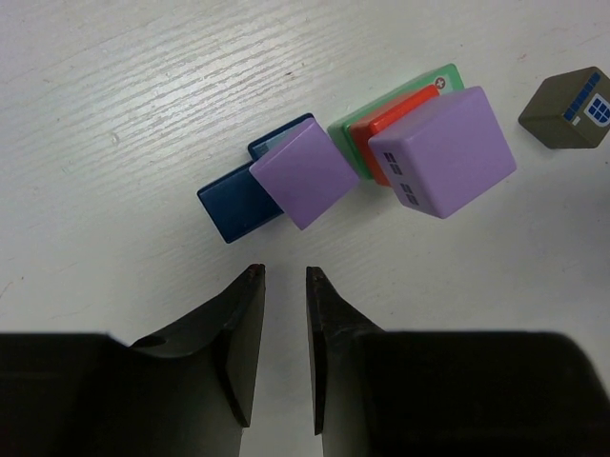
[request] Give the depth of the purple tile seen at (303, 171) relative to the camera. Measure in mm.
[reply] Approximately 136 millimeters.
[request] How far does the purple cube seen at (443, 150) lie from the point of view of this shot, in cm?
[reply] That's 11.1 centimeters.
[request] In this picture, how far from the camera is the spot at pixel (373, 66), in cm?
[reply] Estimated at 19.0 centimeters.
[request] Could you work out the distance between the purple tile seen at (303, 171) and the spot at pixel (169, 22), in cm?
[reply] Approximately 10.3 centimeters.
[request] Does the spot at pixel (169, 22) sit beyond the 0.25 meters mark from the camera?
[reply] No
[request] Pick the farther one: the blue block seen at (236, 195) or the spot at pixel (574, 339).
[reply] The spot at pixel (574, 339) lies farther out.
